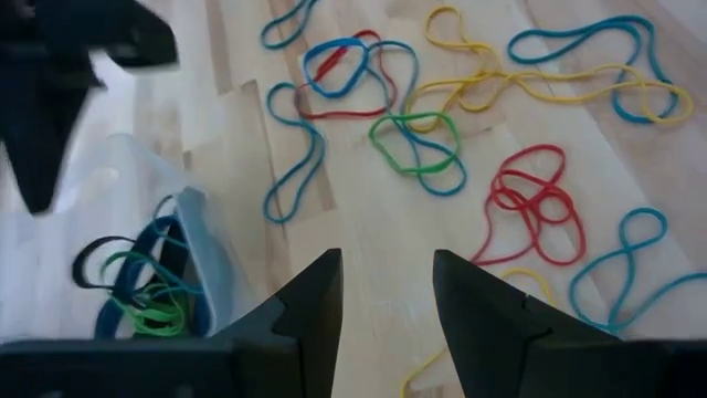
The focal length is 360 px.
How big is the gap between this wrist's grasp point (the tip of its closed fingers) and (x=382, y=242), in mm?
133

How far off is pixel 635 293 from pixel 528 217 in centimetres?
6.5

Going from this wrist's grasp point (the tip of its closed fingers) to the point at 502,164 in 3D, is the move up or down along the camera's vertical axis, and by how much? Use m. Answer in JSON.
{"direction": "up", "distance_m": 0.044}

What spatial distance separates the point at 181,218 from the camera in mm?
235

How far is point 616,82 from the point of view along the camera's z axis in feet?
0.739

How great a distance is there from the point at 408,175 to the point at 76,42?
193mm

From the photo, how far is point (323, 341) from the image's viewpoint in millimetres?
74

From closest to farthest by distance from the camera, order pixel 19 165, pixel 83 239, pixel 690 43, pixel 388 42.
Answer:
pixel 19 165, pixel 690 43, pixel 388 42, pixel 83 239

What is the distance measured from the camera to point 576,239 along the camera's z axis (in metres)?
0.204

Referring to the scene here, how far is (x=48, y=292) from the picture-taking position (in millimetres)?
334

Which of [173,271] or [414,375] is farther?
[173,271]

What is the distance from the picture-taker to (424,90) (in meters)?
0.269

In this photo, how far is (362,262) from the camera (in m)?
0.242

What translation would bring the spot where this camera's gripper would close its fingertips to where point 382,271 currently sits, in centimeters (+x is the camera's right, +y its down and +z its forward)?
(0.7, 2.6, 12.6)

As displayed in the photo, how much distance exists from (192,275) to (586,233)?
0.267 metres

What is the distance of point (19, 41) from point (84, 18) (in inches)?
1.58

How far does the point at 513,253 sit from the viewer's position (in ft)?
0.697

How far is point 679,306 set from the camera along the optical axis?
0.588 ft

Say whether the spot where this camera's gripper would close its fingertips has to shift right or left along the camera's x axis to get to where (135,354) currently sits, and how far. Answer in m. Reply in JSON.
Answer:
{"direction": "left", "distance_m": 0.032}

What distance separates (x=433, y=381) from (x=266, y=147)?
0.215 metres

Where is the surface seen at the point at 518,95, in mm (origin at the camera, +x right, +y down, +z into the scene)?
(111, -73, 244)

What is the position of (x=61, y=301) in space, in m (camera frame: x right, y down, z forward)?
(-0.270, 0.091, 0.324)

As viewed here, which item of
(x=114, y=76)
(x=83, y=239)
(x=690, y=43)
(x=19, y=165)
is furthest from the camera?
(x=114, y=76)

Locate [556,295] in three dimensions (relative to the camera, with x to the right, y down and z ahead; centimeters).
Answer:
(11.1, 5.2, 19.8)

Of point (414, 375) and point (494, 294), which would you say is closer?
point (494, 294)

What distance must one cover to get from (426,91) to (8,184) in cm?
48.2

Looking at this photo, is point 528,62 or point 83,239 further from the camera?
point 83,239
